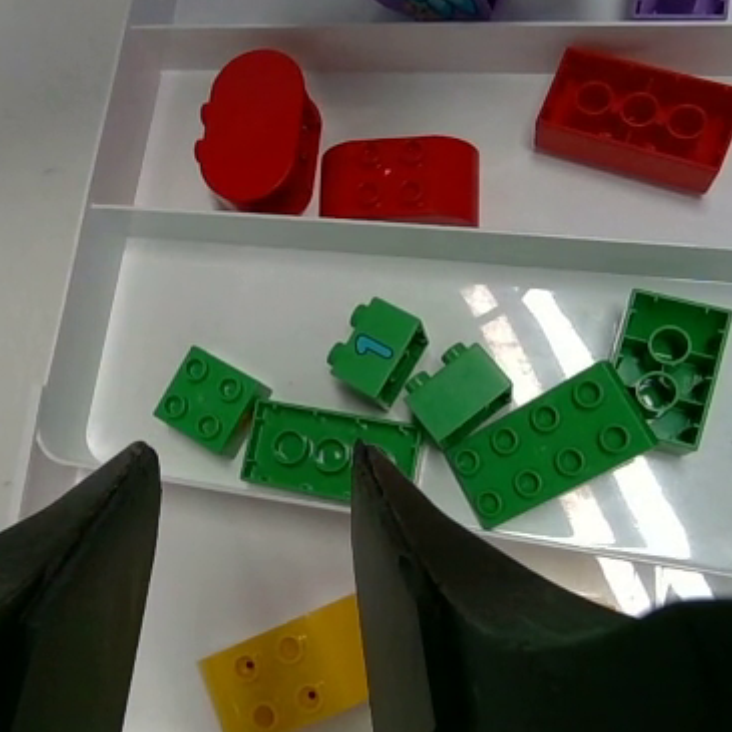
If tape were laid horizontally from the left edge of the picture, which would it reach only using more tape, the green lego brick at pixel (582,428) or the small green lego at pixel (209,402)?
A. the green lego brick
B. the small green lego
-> A.
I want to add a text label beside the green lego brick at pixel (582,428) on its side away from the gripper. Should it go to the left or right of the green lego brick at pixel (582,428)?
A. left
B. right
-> B.
